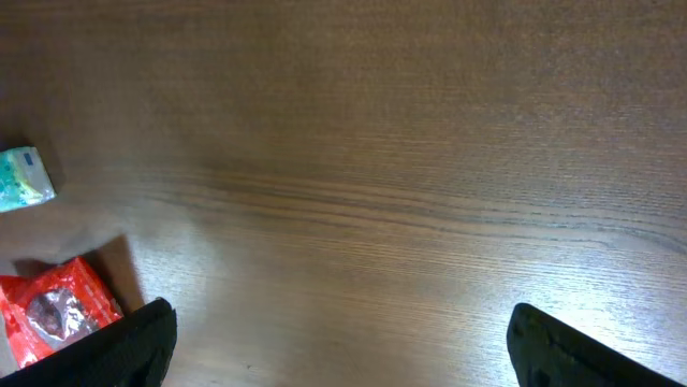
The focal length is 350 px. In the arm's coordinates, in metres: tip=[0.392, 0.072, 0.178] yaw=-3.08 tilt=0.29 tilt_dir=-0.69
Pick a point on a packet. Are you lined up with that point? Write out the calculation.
Packet: at (27, 189)
Where the gripper would land: (393, 184)
Offset right in the picture ≈ -0.345 m
Offset up in the picture ≈ -0.019 m
Picture right, in the arm's axes = (cos(yaw), sin(yaw)) = (cos(-3.08), sin(-3.08)) = (-0.998, -0.062)
Picture up, in the arm's axes = (-sin(yaw), cos(yaw)) = (0.062, -0.998)
Move = offset right × picture right + offset up × picture up = -0.345 × (-0.998, -0.062) + (-0.019) × (0.062, -0.998) = (0.343, 0.040) m
Target = tip + move = (0.392, 0.072) + (0.343, 0.040) = (0.735, 0.112) m
Length of the move = √(0.343² + 0.040²) = 0.345 m
Lined up (within 0.02 m)? 0.345 ≥ 0.02, so no
